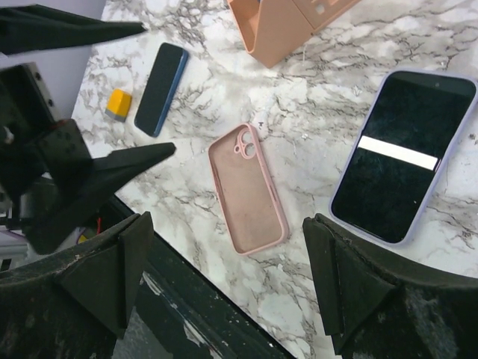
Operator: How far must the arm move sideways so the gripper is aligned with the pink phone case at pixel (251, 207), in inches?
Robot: 0.7 inches right.
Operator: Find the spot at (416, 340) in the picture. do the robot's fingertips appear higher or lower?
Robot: Higher.
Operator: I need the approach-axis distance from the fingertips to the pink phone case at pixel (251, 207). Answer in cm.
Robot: Approx. 12.2 centimetres.
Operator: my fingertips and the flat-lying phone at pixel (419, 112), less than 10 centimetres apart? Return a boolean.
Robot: False
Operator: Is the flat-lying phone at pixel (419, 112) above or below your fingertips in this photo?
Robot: Above.
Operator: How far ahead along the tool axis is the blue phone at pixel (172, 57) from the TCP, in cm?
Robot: Approx. 36.2 centimetres.
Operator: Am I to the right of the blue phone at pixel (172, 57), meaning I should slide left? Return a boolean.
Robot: True
